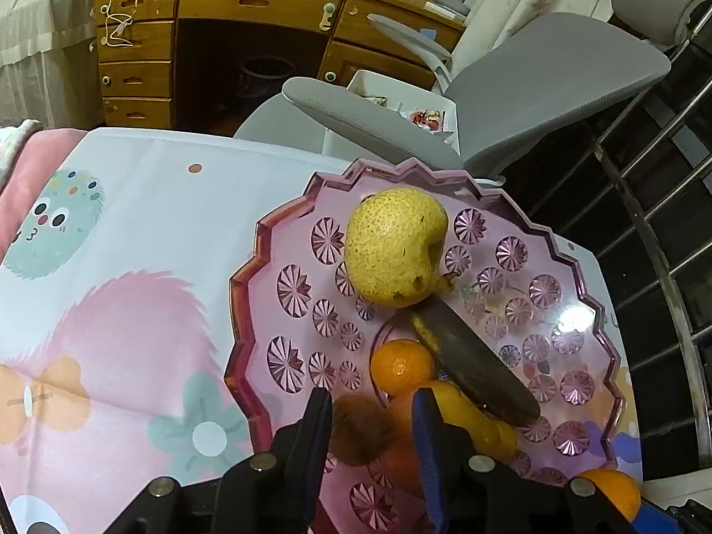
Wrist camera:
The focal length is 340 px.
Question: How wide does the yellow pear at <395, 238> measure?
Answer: Just about 5.6 cm.

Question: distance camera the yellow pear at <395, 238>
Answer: Roughly 17.6 cm from the viewpoint.

